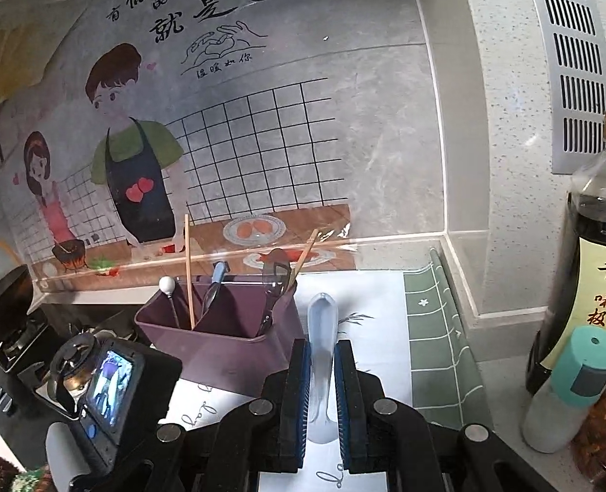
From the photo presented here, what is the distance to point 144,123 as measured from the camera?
455mm

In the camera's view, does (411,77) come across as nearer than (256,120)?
Yes

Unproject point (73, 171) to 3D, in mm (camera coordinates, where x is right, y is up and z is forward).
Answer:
(-544, 189, 541)

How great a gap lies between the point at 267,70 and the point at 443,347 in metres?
0.436

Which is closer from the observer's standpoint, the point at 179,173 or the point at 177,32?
the point at 177,32

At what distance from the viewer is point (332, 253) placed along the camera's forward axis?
482 mm

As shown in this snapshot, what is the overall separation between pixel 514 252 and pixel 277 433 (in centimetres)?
25.9

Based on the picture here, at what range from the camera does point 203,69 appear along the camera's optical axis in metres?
0.394

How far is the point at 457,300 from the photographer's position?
30.9 centimetres

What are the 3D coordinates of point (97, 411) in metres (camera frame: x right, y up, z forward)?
(-0.135, -0.101, 0.136)

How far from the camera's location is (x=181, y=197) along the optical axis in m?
0.512

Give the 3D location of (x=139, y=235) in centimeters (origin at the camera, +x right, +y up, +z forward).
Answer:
(-35.2, 2.9, 57.8)

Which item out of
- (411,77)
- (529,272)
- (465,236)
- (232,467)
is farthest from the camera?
(411,77)

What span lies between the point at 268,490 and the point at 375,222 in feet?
1.275

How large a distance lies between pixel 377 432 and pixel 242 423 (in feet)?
0.124

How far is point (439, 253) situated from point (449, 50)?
0.296 metres

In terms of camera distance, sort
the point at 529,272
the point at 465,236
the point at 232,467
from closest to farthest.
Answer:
the point at 232,467 < the point at 529,272 < the point at 465,236

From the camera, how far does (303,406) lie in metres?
0.078

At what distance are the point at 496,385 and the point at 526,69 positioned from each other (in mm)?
299

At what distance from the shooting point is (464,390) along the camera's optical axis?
234 millimetres

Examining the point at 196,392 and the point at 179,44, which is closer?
the point at 196,392

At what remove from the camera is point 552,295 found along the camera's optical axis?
226mm

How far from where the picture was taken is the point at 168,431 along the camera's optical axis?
6.5cm
